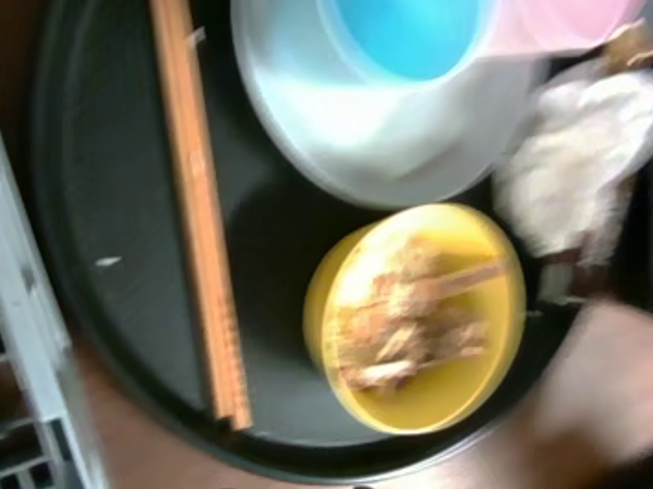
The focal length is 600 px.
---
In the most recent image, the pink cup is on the right.
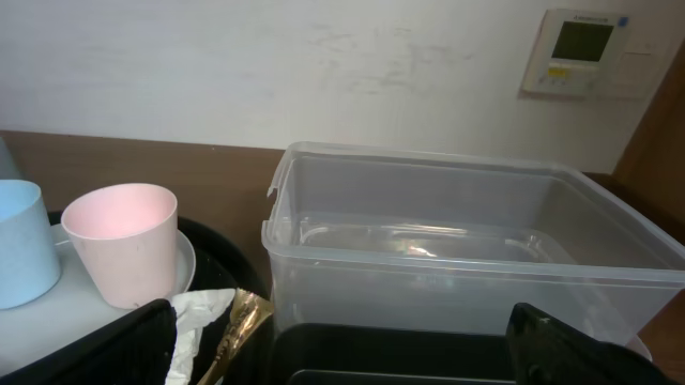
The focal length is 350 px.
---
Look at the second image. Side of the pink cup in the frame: left.
